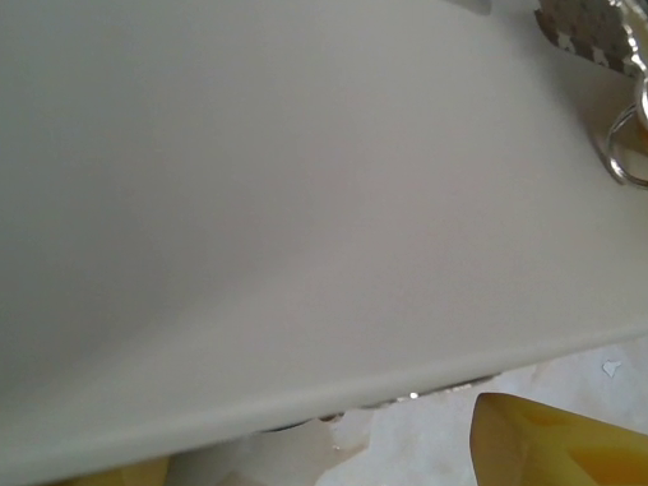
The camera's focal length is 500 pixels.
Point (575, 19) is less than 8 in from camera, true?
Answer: yes
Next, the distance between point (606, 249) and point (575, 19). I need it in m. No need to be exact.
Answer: 0.04 m
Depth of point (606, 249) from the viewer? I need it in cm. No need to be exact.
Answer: 7 cm
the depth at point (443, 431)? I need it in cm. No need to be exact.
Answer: 15 cm
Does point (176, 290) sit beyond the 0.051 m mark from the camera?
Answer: no
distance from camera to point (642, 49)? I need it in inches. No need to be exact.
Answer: 3 in
